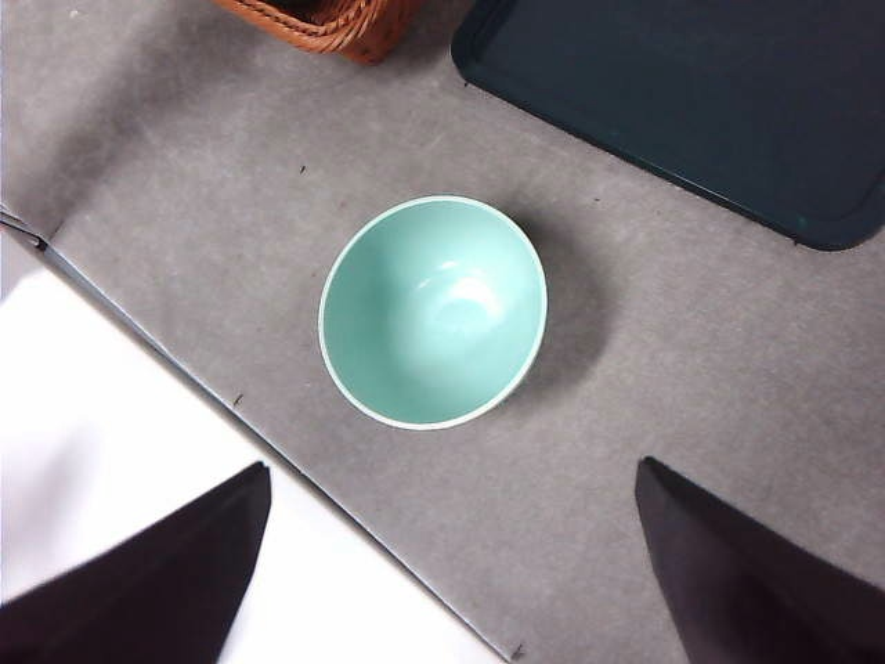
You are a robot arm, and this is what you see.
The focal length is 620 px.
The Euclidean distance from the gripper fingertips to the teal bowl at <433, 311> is 10 in.
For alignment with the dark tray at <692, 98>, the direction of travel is right.
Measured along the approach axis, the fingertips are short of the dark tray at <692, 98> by 10 in.
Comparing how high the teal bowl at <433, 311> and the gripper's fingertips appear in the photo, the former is higher.
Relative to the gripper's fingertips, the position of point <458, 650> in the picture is lower.
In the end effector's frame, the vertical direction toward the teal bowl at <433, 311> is down.
